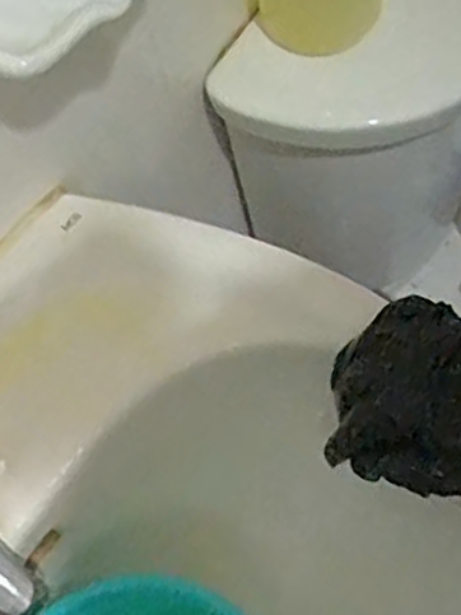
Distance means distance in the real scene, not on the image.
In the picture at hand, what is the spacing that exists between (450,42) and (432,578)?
41.4cm

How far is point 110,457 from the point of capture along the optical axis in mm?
486

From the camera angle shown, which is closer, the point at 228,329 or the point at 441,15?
the point at 228,329

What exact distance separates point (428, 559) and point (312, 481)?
3.13 inches

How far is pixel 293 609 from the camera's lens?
50.3cm

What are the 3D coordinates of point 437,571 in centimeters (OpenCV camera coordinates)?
(12.0, 15.1, 48.7)

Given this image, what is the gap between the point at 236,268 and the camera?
49.7 centimetres

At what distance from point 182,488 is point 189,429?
0.035 meters

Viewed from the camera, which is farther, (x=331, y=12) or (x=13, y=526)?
(x=331, y=12)

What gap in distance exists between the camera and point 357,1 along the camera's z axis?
0.604 m

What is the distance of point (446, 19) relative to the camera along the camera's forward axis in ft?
2.152

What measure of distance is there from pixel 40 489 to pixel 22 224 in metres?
0.161

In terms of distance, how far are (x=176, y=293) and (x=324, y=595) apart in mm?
197

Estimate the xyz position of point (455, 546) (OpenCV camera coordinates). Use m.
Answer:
(0.130, 0.137, 0.483)

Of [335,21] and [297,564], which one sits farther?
[335,21]

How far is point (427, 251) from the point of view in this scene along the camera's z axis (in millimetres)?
969

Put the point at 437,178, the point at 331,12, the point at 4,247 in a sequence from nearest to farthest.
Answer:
the point at 4,247 → the point at 331,12 → the point at 437,178

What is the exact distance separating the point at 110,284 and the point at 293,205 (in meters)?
0.500

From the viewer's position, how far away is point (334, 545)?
501mm

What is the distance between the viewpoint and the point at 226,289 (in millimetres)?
493

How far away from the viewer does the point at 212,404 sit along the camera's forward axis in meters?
0.489

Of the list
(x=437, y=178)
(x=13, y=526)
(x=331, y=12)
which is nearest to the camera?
(x=13, y=526)

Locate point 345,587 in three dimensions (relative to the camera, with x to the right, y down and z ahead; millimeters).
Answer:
(68, 163, 500)
